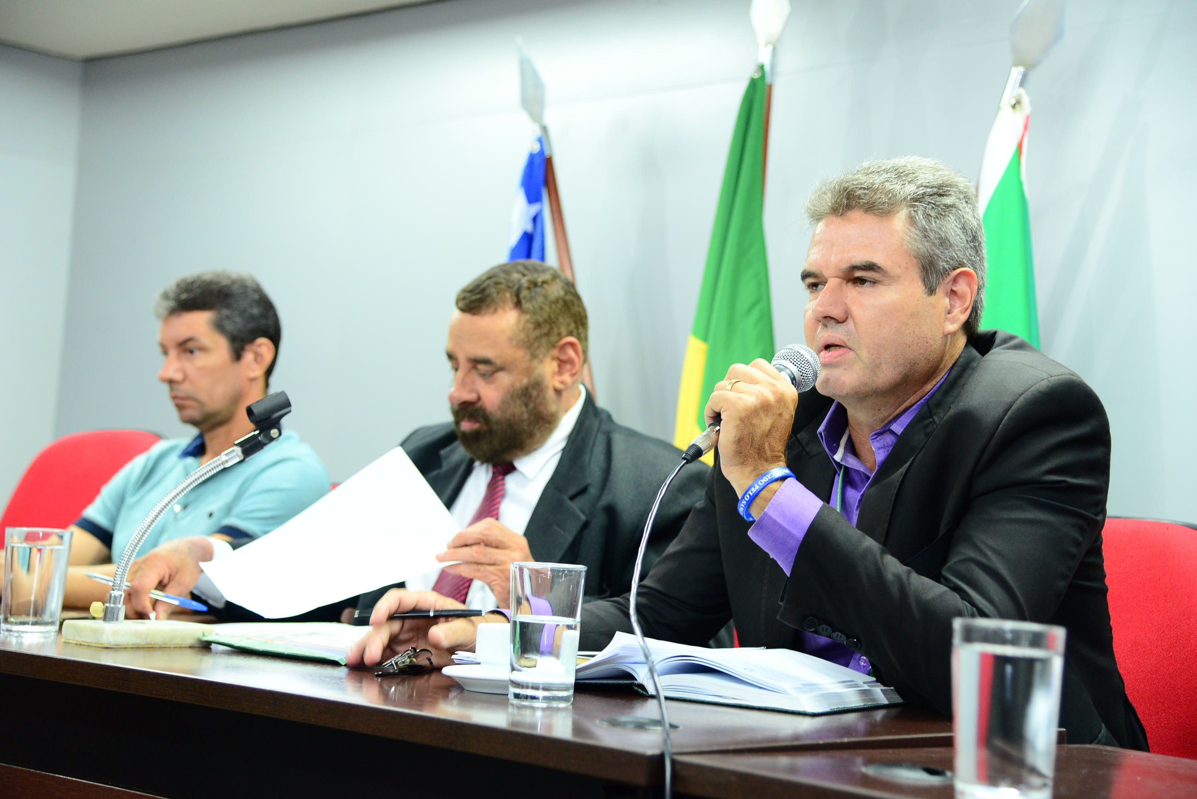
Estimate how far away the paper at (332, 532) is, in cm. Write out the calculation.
Opposite edges: (217, 606), (432, 488)
Physical span across the view ≈ 29.7 cm
Span in the image = √((432 − 217)² + (606 − 488)²) = 245 px
Focal length ≈ 1930 px
Depth = focal length × physical span / span in the image = 1930 × 29.7 / 245 = 234.0 cm
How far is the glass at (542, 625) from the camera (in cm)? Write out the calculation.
Opposite edges: (549, 563), (540, 706)
Physical span across the view ≈ 13.1 cm
Span in the image = √((549 − 540)² + (706 − 563)²) = 143 px
Depth = focal length × physical span / span in the image = 1930 × 13.1 / 143 = 176.8 cm
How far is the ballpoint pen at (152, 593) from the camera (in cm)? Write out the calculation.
Opposite edges: (85, 573), (208, 609)
Physical span across the view ≈ 15.1 cm
Span in the image = √((208 − 85)² + (609 − 573)²) = 128 px
Depth = focal length × physical span / span in the image = 1930 × 15.1 / 128 = 227.7 cm
